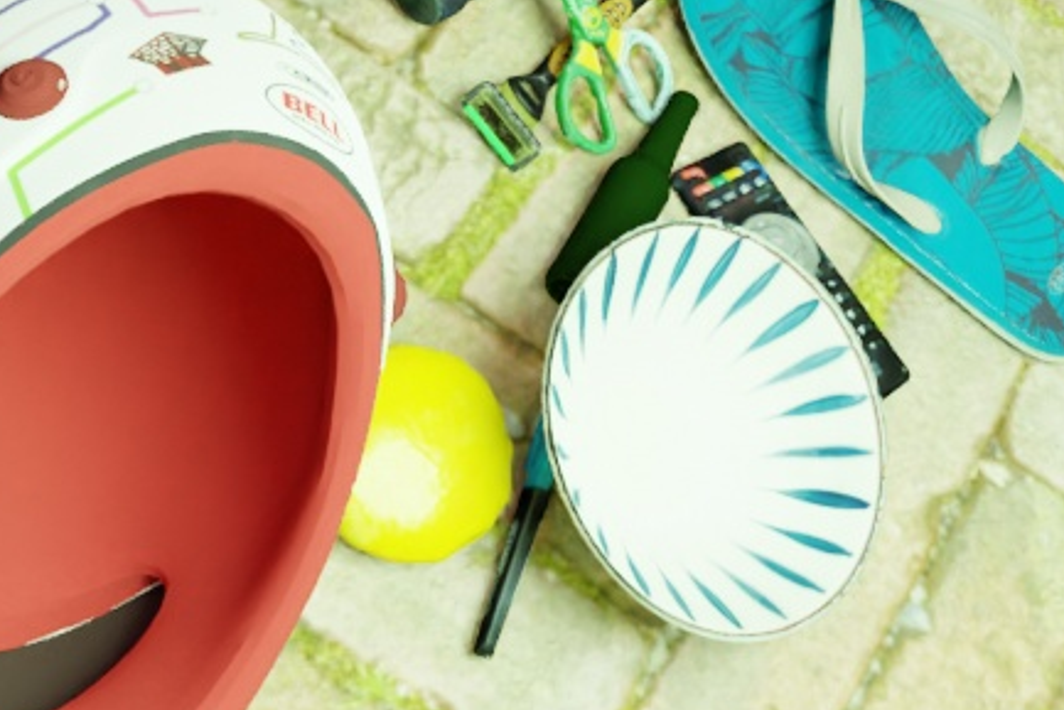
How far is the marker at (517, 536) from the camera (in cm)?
95.8
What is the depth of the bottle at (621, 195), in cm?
104.1
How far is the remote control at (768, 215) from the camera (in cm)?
105.3
